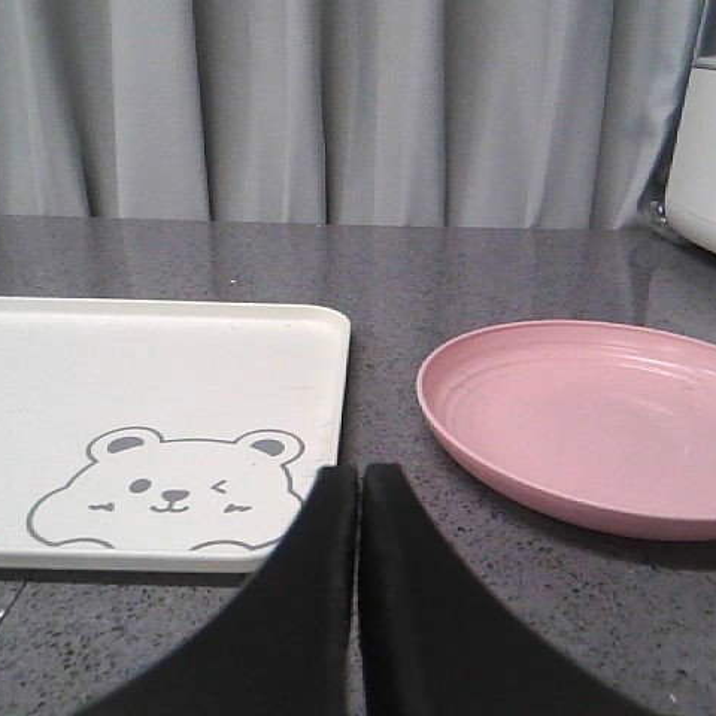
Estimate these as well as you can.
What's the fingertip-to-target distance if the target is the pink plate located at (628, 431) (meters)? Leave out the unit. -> 0.290
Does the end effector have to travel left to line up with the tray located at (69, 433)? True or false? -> true
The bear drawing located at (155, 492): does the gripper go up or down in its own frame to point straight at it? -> down
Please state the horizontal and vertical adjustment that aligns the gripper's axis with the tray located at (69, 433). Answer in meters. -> 0.145 left / 0.110 down
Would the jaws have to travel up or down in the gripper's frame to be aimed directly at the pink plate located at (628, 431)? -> down
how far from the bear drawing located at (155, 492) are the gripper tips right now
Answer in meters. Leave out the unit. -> 0.227
